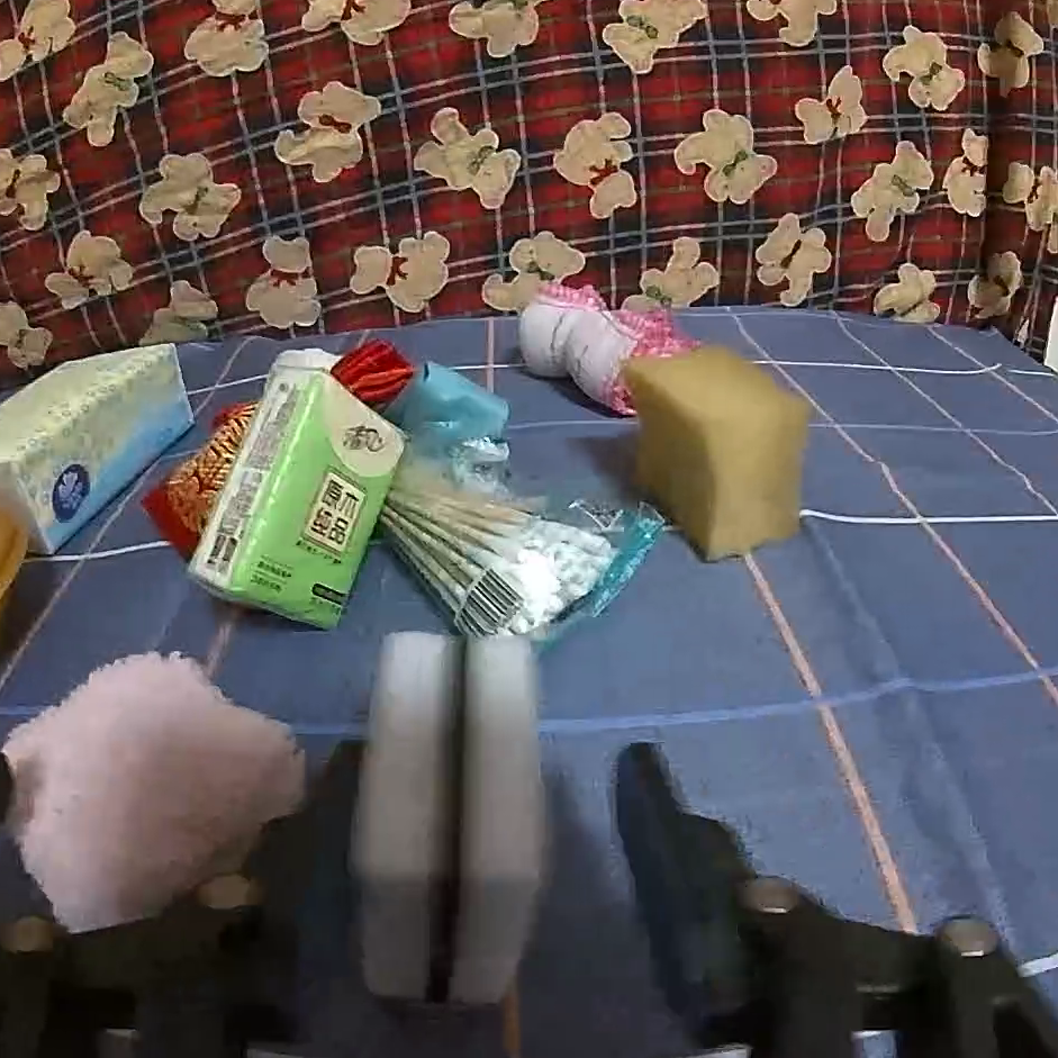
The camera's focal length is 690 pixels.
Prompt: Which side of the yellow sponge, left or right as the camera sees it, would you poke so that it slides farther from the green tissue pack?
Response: Left

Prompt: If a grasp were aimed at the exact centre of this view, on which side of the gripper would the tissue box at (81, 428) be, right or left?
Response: Left

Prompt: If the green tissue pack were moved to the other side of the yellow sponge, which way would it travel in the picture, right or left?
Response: Right

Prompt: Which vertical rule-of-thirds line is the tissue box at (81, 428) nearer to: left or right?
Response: Left

